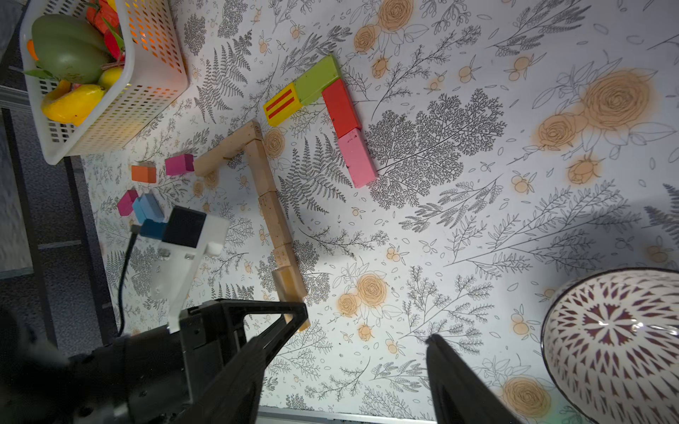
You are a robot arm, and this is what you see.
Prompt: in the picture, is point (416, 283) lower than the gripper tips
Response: No.

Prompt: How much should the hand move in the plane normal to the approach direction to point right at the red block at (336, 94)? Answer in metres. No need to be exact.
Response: 0.01 metres to the left, 0.08 metres up.

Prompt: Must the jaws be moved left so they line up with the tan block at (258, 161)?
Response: Yes.

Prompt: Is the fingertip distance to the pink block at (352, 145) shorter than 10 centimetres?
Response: No.

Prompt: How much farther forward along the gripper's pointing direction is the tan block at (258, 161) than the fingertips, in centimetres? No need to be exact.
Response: 28 centimetres.

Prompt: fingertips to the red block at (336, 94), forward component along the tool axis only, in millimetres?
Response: 256 millimetres.

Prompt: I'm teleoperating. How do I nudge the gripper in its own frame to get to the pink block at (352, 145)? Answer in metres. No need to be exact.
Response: 0.01 metres to the right, 0.03 metres up, 0.23 metres forward.

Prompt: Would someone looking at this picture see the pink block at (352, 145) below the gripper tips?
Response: No.

